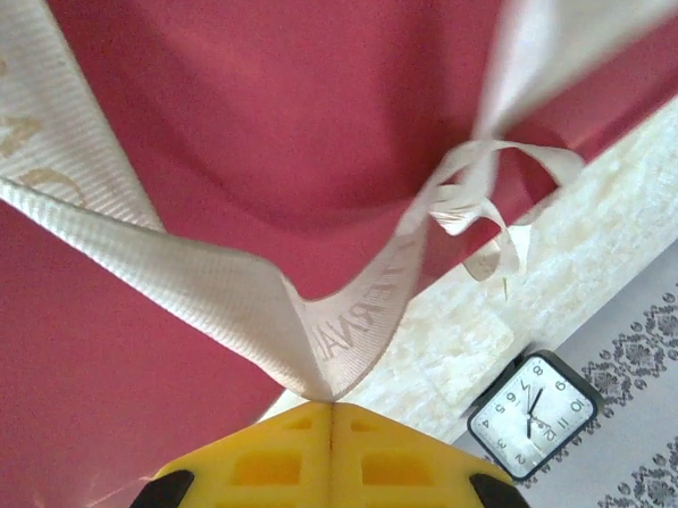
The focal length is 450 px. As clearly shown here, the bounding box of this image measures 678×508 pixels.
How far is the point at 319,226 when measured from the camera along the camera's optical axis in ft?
0.531

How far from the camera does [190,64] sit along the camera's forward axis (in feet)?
0.347

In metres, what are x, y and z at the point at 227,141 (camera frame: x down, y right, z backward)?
(-0.031, -0.031, -0.123)

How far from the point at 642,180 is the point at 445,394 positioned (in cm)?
29.0

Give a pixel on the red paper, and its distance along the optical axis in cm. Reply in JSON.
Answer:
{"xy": [315, 99], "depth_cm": 12.9}

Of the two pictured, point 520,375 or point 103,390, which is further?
point 520,375

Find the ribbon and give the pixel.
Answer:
[201, 281]

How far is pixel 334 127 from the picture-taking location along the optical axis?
5.44 inches

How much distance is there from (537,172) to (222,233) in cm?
15.4

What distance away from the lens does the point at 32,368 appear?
13.4 centimetres

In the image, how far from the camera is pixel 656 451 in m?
0.593

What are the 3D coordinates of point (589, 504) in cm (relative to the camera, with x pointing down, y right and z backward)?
(34.1, 34.3, -60.5)

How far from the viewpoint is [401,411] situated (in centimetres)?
45.7

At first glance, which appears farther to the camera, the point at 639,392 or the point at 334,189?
the point at 639,392

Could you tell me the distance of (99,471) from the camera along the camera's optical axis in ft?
0.603

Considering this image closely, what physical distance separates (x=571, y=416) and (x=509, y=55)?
49.1cm

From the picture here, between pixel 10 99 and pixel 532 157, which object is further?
pixel 532 157

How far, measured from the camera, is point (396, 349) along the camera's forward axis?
1.158ft

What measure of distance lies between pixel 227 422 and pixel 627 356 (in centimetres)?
64.5
